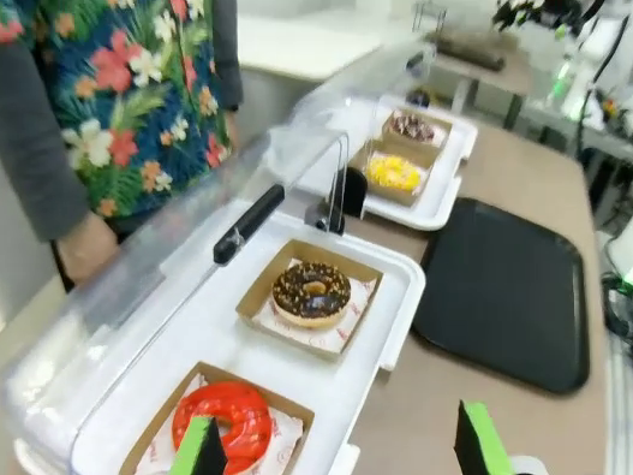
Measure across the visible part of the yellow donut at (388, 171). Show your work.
Real span ~ 9.4 cm
Edges: (367, 167), (421, 176)
Apparent span = sqrt((421 - 367)**2 + (176 - 167)**2) = 55 px
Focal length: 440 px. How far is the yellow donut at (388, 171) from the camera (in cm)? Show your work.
Distance = focal length * real span / apparent span = 440 * 9.4 / 55 = 75.2 cm
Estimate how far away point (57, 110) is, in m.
0.455
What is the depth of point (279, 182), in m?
0.375
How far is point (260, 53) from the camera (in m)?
1.266
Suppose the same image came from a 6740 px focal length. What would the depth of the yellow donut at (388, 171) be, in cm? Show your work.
Distance = focal length * real span / apparent span = 6740 * 9.4 / 55 = 1151.9 cm
